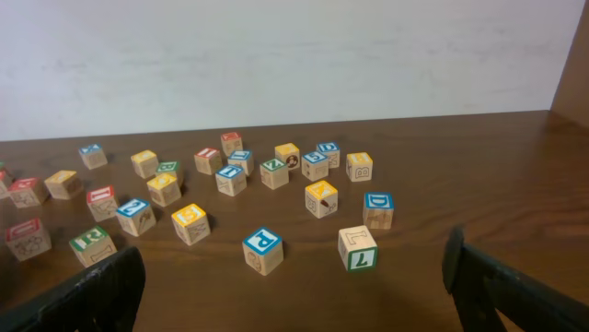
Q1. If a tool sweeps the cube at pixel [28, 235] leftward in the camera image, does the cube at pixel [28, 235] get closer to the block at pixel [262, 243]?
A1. No

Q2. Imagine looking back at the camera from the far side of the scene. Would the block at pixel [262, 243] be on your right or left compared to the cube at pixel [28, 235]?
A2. Left

